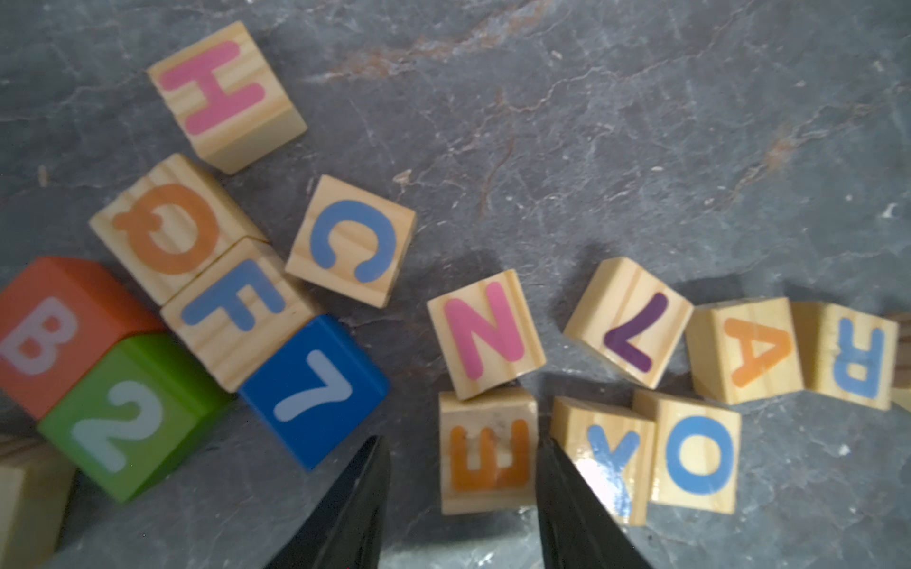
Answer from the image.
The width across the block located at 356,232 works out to 3.1 cm.
